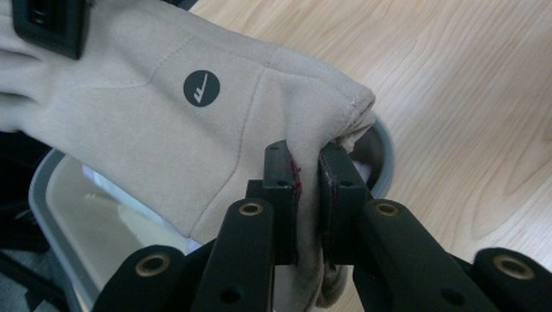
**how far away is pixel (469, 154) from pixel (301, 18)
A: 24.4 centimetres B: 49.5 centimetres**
A

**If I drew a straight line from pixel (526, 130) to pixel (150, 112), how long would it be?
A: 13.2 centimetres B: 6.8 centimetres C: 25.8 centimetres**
C

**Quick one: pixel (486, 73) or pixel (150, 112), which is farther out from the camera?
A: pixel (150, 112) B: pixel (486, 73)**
B

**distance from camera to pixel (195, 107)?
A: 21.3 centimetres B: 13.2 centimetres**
B

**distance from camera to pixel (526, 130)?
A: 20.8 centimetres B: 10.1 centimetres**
A

